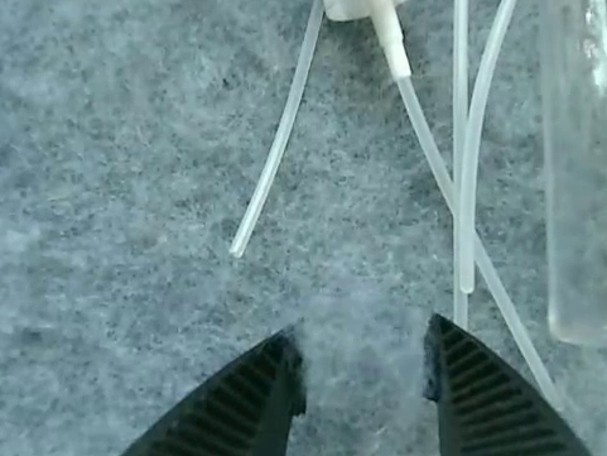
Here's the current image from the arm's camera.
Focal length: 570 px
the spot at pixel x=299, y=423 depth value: 5.1 inches.
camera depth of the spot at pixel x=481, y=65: 5.1 inches.
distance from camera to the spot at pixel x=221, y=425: 3.9 inches.
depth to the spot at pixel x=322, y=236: 5.2 inches.
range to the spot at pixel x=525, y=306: 4.9 inches.
